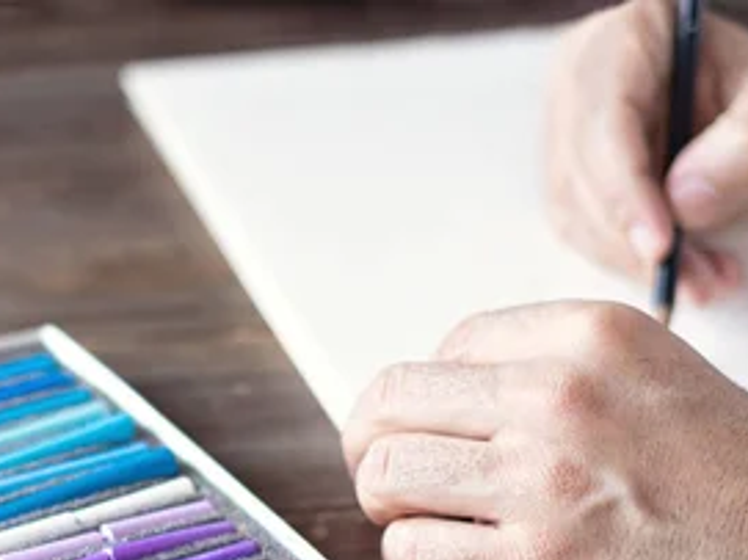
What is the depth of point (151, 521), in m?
1.181
